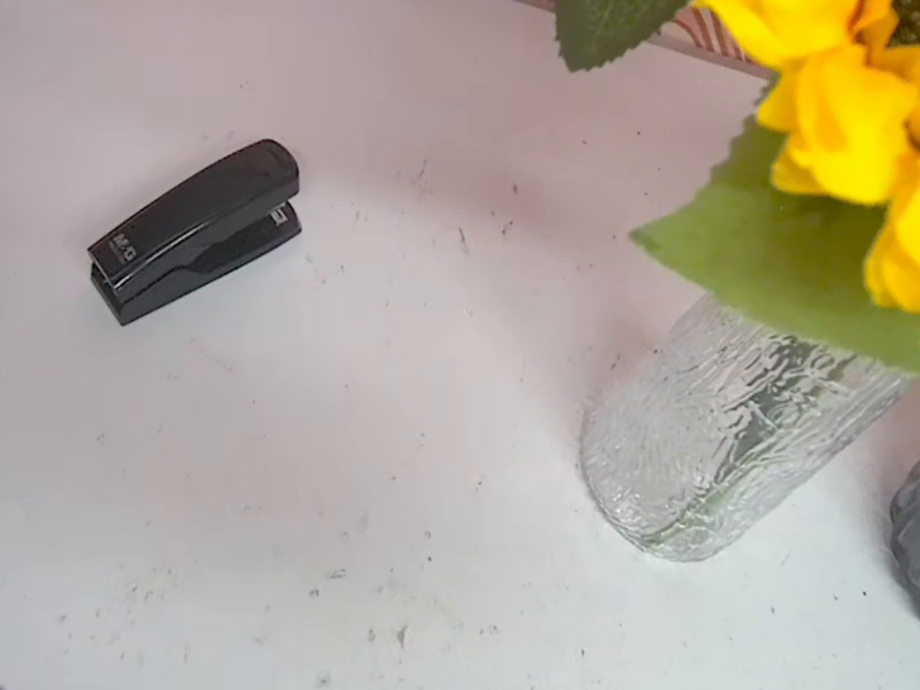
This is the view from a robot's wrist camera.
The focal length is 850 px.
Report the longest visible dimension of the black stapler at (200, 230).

About 0.102 metres

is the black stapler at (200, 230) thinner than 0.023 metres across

No

